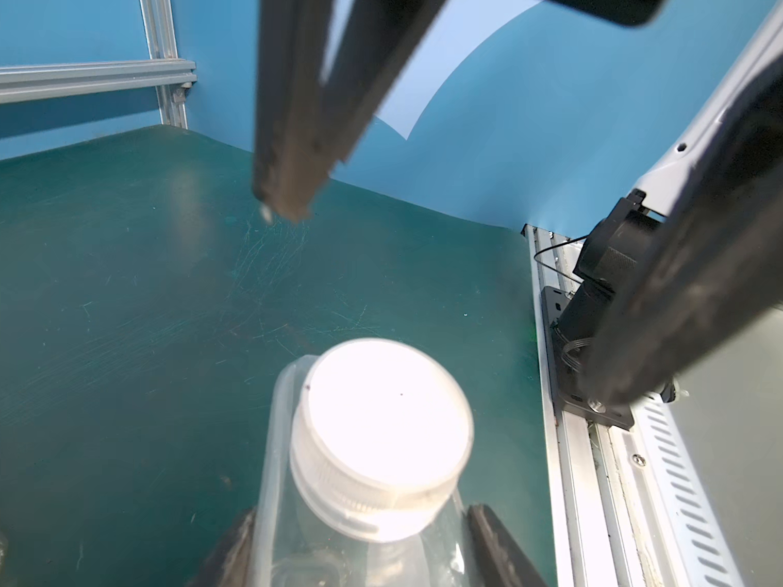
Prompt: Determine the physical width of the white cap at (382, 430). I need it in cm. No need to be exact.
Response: Roughly 4 cm.

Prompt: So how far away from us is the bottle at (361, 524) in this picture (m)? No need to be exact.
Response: 0.07 m or so.

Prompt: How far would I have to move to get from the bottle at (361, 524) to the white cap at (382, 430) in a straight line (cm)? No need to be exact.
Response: I'd say 2 cm.

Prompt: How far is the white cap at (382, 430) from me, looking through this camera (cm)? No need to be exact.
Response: About 8 cm.

